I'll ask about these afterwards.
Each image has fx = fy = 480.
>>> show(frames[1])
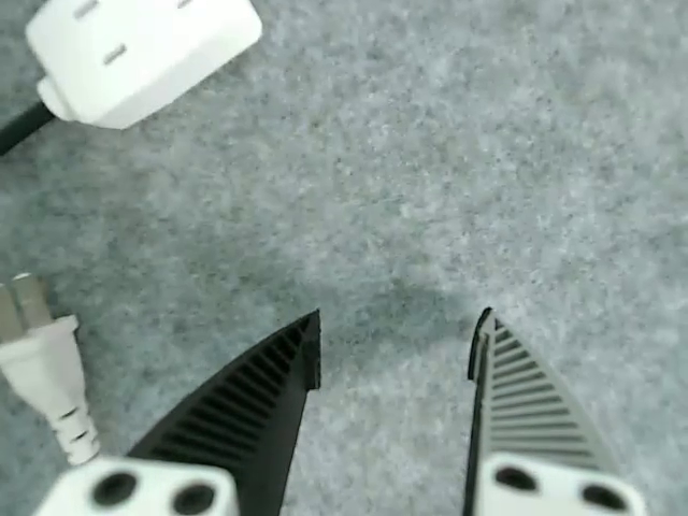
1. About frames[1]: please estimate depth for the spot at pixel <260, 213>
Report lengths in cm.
About 12.9 centimetres from the camera.
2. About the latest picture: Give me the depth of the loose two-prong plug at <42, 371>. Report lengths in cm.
Roughly 13.7 centimetres from the viewpoint.
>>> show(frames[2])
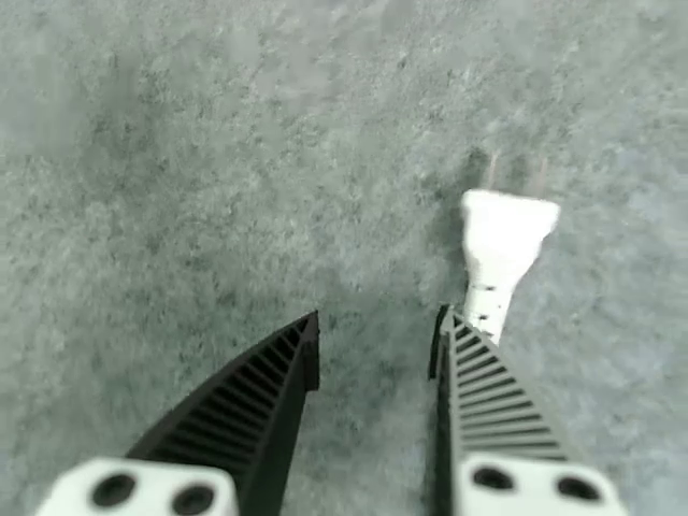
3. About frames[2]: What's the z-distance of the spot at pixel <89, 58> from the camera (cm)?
Its depth is about 16.8 centimetres.
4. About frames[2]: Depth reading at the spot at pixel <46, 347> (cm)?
Its depth is about 14.9 centimetres.
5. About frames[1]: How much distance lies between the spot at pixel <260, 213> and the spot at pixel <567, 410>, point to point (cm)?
About 8.5 centimetres.
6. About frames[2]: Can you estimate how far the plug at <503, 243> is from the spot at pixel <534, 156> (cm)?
My estimate is 3.0 centimetres.
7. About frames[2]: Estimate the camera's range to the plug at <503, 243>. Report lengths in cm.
Its depth is about 11.9 centimetres.
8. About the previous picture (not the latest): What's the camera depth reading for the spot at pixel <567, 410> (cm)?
9.0 centimetres, roughly.
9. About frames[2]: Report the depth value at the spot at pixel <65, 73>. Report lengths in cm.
16.9 centimetres from the camera.
